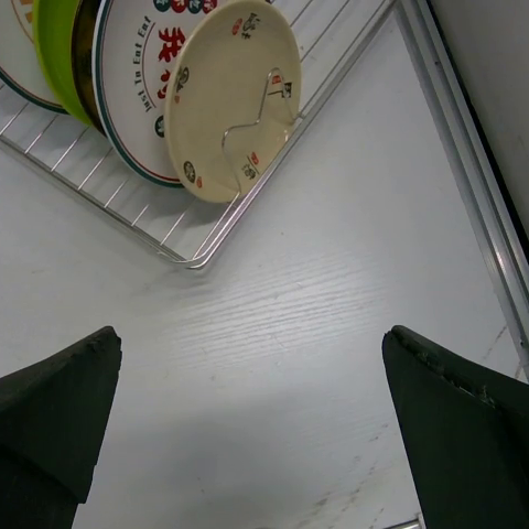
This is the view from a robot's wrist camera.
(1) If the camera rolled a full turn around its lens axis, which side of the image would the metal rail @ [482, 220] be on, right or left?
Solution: Right.
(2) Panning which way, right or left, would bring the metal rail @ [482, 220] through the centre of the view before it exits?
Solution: Right.
